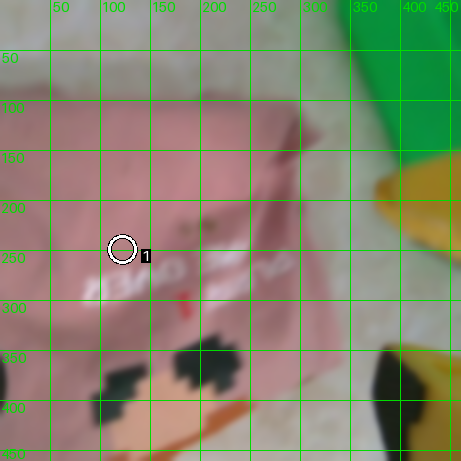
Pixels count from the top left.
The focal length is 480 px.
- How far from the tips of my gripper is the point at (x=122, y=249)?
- 15.1 cm away.
